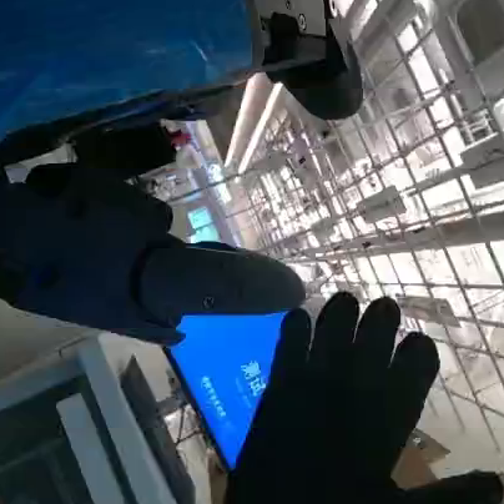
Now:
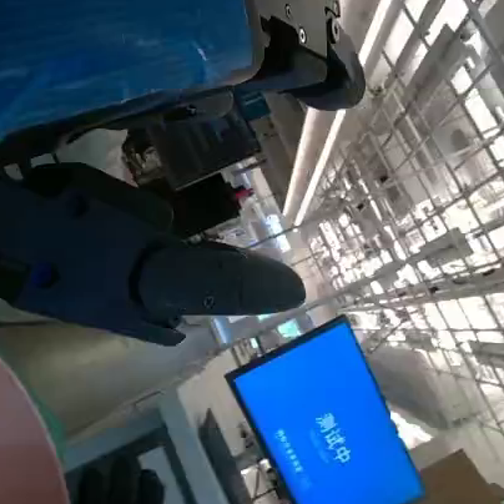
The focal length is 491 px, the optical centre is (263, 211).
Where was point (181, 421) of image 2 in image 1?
[102, 368]
